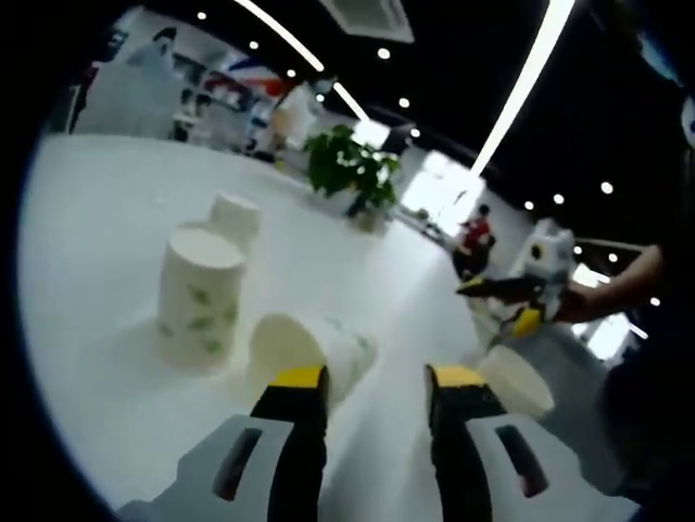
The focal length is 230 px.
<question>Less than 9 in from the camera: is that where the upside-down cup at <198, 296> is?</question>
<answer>Yes.</answer>
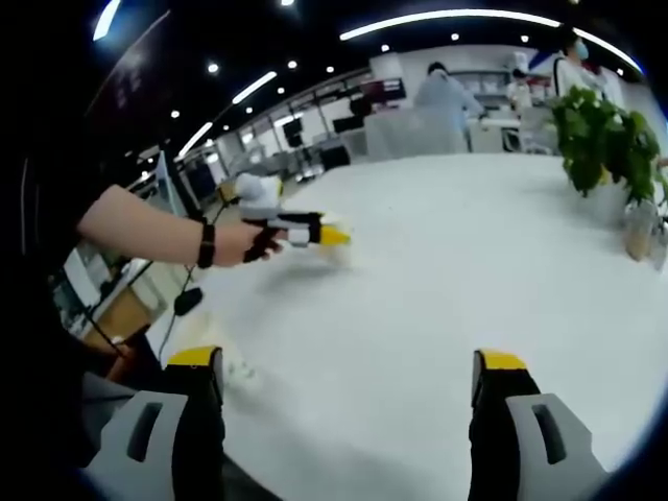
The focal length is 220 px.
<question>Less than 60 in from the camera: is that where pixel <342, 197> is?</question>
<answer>Yes.</answer>
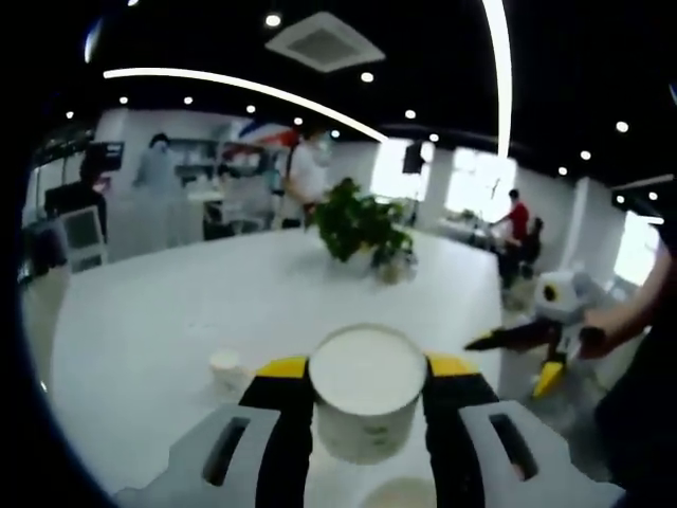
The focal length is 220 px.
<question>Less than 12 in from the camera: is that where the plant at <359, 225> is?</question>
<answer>No.</answer>
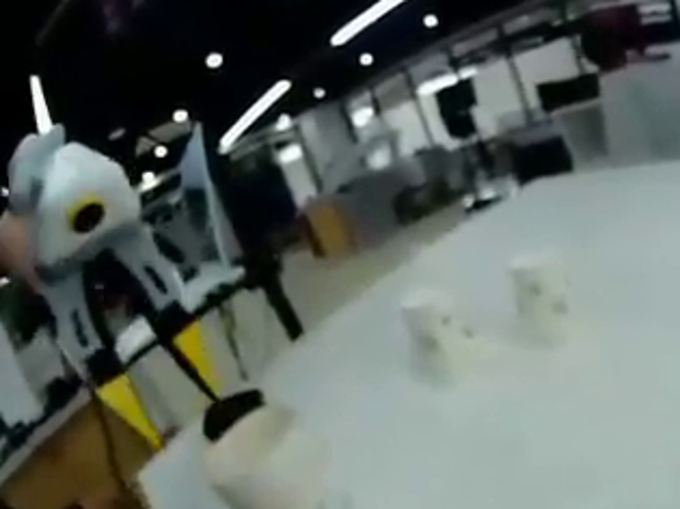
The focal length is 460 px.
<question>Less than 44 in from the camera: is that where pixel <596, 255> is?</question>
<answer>Yes.</answer>
